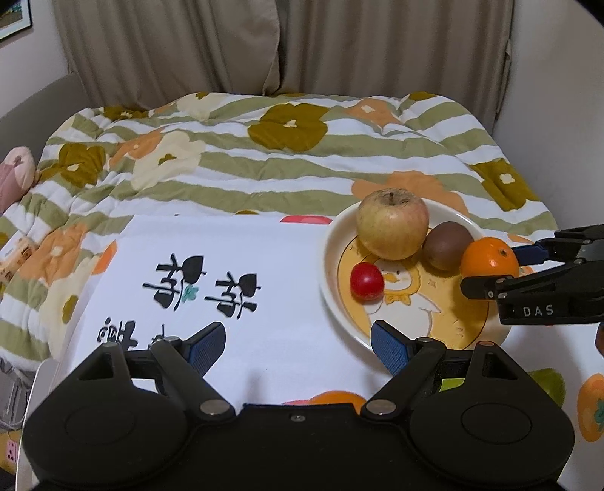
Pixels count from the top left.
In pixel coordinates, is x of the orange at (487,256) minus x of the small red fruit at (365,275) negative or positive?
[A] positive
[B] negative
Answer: A
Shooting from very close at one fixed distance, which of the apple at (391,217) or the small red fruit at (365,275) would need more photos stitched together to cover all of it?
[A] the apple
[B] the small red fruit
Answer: A
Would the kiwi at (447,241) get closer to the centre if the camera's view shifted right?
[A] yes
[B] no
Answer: A
